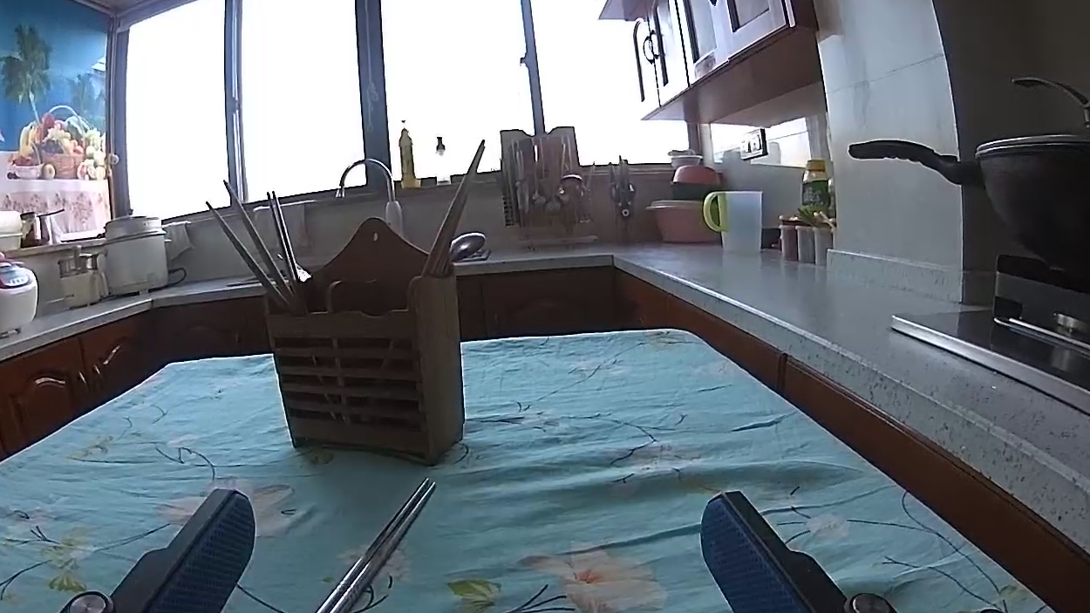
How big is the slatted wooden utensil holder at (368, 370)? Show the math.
Physical span ≈ 18.4 cm
Opposite edges: (357, 231), (371, 448)
Apparent span = √((371 − 357)² + (448 − 231)²) = 217 px
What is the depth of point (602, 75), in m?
1.97
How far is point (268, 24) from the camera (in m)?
2.00
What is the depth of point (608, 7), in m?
1.66
